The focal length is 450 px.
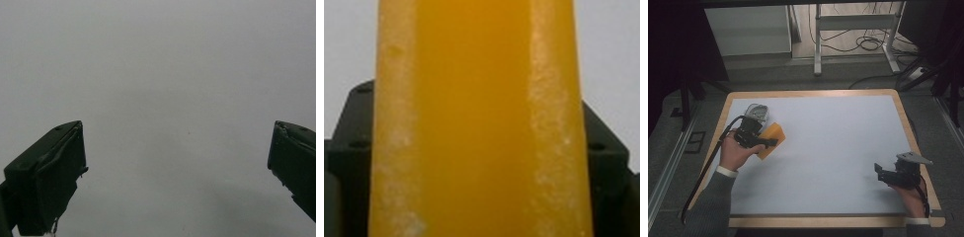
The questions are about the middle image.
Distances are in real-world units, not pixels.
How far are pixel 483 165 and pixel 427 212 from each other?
0.01 metres

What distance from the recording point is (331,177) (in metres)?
0.08

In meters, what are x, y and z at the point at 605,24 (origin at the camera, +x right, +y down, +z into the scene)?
(0.070, -0.055, 0.272)

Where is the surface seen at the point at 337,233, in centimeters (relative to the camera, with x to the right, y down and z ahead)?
(-2.1, 1.7, 6.5)

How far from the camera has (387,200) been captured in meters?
0.07

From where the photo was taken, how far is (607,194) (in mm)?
86

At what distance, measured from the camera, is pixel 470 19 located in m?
0.08

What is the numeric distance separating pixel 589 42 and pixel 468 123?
206mm

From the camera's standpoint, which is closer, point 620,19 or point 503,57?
point 503,57

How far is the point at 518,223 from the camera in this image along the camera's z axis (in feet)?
0.23

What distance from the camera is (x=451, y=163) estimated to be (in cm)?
7.2

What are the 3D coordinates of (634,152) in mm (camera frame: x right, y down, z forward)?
(79, 18, 247)

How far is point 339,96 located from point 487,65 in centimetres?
15.8

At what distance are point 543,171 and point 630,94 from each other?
0.20 m

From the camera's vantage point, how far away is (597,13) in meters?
0.27

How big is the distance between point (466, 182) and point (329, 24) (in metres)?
0.19

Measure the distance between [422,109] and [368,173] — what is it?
1.9 centimetres

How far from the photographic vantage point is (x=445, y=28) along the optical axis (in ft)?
0.25

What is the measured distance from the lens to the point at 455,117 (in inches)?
2.89
